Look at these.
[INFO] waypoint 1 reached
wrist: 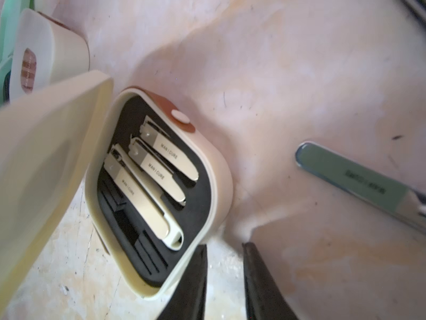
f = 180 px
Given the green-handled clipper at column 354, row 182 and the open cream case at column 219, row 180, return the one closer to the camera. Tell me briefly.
The green-handled clipper, I think.
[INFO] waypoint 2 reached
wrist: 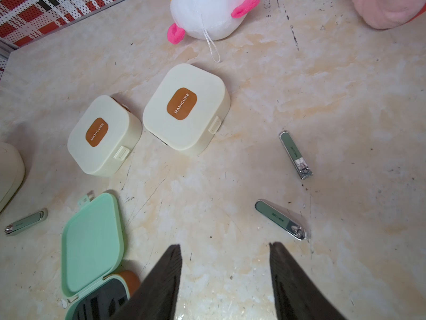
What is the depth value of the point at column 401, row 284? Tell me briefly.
148 mm.
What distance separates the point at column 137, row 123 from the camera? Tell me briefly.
Estimated at 297 mm.
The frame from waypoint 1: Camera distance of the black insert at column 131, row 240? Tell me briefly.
The depth is 130 mm.
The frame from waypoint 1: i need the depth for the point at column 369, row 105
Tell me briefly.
The camera is 72 mm from the point at column 369, row 105.
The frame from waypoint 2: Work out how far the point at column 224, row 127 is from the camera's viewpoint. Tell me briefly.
Estimated at 252 mm.
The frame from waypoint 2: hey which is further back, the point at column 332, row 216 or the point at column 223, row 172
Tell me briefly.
The point at column 223, row 172 is the more distant one.
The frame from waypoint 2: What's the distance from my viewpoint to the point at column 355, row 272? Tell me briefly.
Roughly 161 mm from the viewpoint.
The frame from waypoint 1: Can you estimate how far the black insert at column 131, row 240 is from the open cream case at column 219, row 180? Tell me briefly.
My estimate is 82 mm.
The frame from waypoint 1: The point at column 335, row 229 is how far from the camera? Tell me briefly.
It's roughly 80 mm from the lens.
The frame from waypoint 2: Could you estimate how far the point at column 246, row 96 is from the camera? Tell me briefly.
Its depth is about 251 mm.
